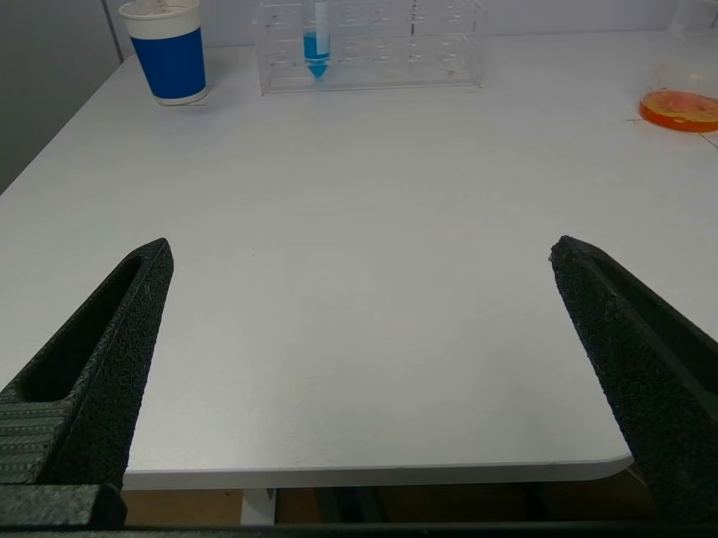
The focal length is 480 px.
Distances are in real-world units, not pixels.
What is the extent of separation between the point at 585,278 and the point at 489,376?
0.153 metres

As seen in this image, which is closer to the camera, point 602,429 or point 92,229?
point 602,429

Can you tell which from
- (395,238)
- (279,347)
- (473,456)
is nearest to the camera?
(473,456)

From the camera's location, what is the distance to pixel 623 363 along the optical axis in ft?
0.308

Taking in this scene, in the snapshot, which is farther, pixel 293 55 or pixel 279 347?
pixel 293 55

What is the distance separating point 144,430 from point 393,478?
0.121m

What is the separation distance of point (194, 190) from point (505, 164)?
0.831 feet

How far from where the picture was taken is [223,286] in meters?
0.300

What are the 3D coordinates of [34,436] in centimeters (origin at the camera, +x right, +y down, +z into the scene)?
(-4.6, 2.4, 6.5)

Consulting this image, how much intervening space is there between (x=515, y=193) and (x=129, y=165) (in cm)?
32.5

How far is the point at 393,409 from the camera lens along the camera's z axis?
0.236 m

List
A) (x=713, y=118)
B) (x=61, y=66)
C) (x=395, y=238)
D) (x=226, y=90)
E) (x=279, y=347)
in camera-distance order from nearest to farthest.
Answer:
1. (x=279, y=347)
2. (x=395, y=238)
3. (x=713, y=118)
4. (x=226, y=90)
5. (x=61, y=66)

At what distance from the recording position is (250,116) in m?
0.476

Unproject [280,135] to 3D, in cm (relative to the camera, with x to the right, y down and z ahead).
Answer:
(-7.4, -12.5, 44.6)

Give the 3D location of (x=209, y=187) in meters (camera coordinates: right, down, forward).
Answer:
(-0.122, -0.066, 0.384)

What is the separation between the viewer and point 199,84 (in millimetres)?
516

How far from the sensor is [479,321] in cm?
27.7

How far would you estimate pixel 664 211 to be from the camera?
0.351 m

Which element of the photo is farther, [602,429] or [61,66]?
[61,66]

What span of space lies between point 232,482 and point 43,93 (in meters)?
0.766

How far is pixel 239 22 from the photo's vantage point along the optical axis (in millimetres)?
640

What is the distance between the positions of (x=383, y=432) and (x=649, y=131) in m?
0.375

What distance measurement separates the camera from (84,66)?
2.265ft
